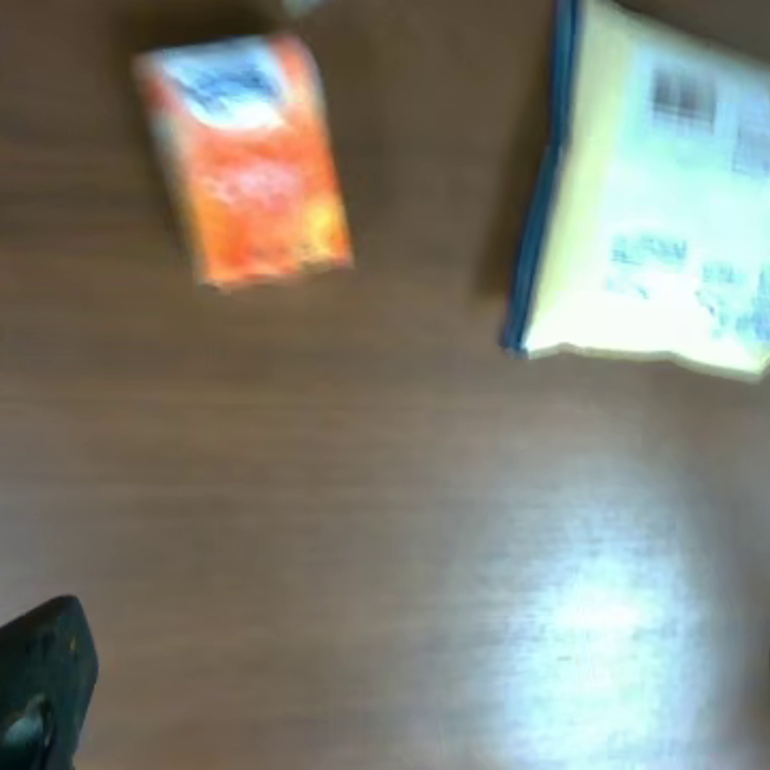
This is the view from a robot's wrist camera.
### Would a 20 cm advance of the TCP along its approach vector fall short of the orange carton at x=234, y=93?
No.

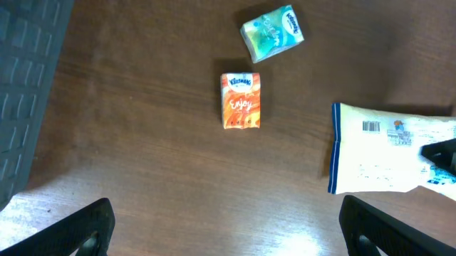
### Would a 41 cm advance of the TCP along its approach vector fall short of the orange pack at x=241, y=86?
No.

